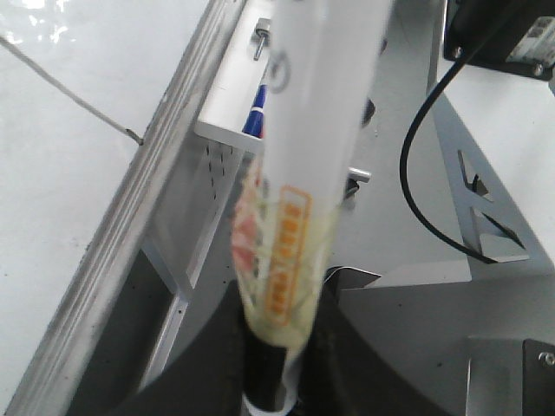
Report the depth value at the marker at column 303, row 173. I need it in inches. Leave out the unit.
2.5
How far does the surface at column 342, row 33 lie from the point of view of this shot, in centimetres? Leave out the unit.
5.4
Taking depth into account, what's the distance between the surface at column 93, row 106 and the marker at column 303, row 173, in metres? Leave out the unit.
0.173
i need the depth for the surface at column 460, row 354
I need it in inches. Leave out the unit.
19.1
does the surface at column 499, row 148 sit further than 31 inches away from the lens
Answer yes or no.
no
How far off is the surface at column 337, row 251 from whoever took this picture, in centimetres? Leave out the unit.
107.1
